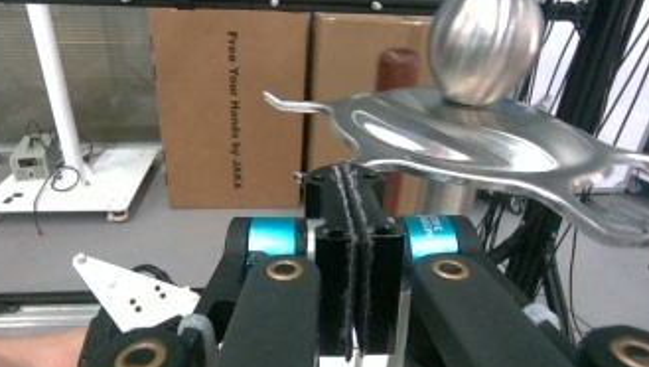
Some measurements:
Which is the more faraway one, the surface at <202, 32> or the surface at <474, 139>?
The surface at <202, 32>.

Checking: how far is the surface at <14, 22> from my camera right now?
220 cm.

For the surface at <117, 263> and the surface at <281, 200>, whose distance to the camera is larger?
The surface at <281, 200>.

